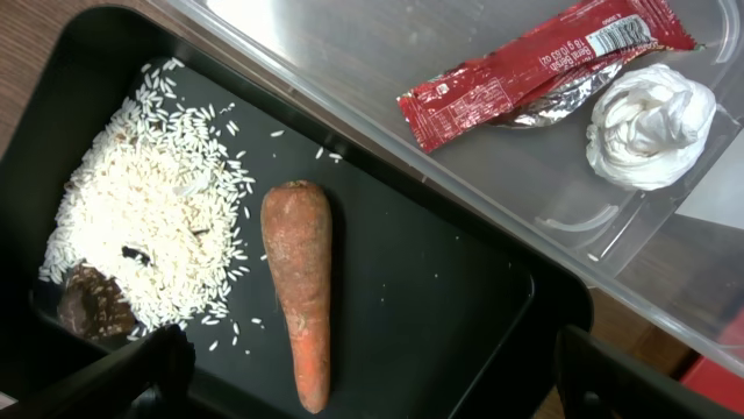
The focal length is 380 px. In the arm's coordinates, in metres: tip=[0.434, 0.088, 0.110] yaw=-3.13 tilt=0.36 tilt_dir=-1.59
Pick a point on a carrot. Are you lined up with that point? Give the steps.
Carrot: pixel (295, 210)
Where the gripper would land: (369, 250)
Error right in the picture ≈ -0.034 m
Error up in the picture ≈ 0.025 m
Picture right, in the arm's axes = (cos(yaw), sin(yaw)) = (cos(-3.13), sin(-3.13)) = (-1.000, -0.012)
Picture up, in the arm's axes = (-sin(yaw), cos(yaw)) = (0.012, -1.000)
Move = error right · picture right + error up · picture up = -0.034 · (-1.000, -0.012) + 0.025 · (0.012, -1.000) = (0.034, -0.025) m
New position = tip + move = (0.434, 0.088) + (0.034, -0.025) = (0.468, 0.063) m
Length of the move = √(0.034² + (-0.025)²) = 0.042 m
Lined up (within 0.02 m)? 0.042 ≥ 0.02, so no
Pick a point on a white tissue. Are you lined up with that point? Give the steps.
White tissue: pixel (655, 111)
Where the gripper would land: (369, 250)
Error right in the picture ≈ 0.121 m
Error up in the picture ≈ 0.070 m
Picture right, in the arm's axes = (cos(yaw), sin(yaw)) = (cos(-3.13), sin(-3.13)) = (-1.000, -0.012)
Picture up, in the arm's axes = (-sin(yaw), cos(yaw)) = (0.012, -1.000)
Move = error right · picture right + error up · picture up = 0.121 · (-1.000, -0.012) + 0.070 · (0.012, -1.000) = (-0.120, -0.071) m
New position = tip + move = (0.434, 0.088) + (-0.120, -0.071) = (0.314, 0.017) m
Length of the move = √((-0.120)² + (-0.071)²) = 0.139 m
Lined up (within 0.02 m)? 0.139 ≥ 0.02, so no
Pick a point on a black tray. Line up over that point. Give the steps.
Black tray: pixel (453, 304)
Where the gripper would land: (369, 250)
Error right in the picture ≈ 0.049 m
Error up in the picture ≈ -0.032 m
Picture right, in the arm's axes = (cos(yaw), sin(yaw)) = (cos(-3.13), sin(-3.13)) = (-1.000, -0.012)
Picture up, in the arm's axes = (-sin(yaw), cos(yaw)) = (0.012, -1.000)
Move = error right · picture right + error up · picture up = 0.049 · (-1.000, -0.012) + (-0.032) · (0.012, -1.000) = (-0.049, 0.031) m
New position = tip + move = (0.434, 0.088) + (-0.049, 0.031) = (0.385, 0.119) m
Length of the move = √((-0.049)² + 0.031²) = 0.058 m
Lined up before the move (within 0.02 m)? 0.058 ≥ 0.02, so no
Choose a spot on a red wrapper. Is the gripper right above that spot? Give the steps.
Red wrapper: pixel (606, 30)
Where the gripper would land: (369, 250)
Error right in the picture ≈ 0.107 m
Error up in the picture ≈ 0.109 m
Picture right, in the arm's axes = (cos(yaw), sin(yaw)) = (cos(-3.13), sin(-3.13)) = (-1.000, -0.012)
Picture up, in the arm's axes = (-sin(yaw), cos(yaw)) = (0.012, -1.000)
Move = error right · picture right + error up · picture up = 0.107 · (-1.000, -0.012) + 0.109 · (0.012, -1.000) = (-0.106, -0.110) m
New position = tip + move = (0.434, 0.088) + (-0.106, -0.110) = (0.328, -0.022) m
Length of the move = √((-0.106)² + (-0.110)²) = 0.153 m
Lined up (within 0.02 m)? 0.153 ≥ 0.02, so no
